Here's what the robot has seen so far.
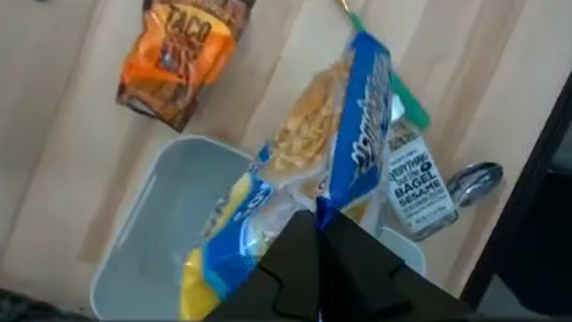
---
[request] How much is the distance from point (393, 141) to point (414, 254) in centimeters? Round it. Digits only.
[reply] 8
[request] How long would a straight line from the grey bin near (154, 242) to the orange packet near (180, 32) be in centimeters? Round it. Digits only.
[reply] 16
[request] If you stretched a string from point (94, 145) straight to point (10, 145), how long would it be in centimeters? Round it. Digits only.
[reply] 6
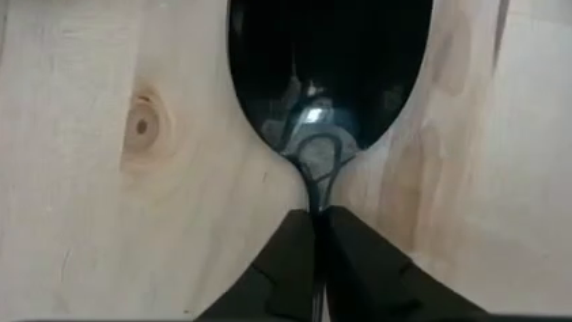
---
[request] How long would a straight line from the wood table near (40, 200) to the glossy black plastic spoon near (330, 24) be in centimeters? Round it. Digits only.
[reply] 7
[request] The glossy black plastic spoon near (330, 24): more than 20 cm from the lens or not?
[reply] No.
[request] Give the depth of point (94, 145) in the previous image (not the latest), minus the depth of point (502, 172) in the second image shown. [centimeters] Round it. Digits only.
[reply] 24
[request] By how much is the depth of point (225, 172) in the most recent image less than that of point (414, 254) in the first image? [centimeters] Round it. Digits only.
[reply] 20
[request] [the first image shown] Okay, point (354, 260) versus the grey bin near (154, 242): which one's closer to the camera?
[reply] point (354, 260)
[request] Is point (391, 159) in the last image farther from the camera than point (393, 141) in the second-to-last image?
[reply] No.
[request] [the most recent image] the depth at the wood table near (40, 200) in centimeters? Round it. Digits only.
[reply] 9
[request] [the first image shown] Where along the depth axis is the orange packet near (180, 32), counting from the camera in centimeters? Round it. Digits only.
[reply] 32
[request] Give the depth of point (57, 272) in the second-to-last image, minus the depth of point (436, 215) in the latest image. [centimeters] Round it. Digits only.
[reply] 25
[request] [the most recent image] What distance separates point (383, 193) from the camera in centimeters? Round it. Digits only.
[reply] 10
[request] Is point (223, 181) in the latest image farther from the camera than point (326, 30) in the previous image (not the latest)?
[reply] No.
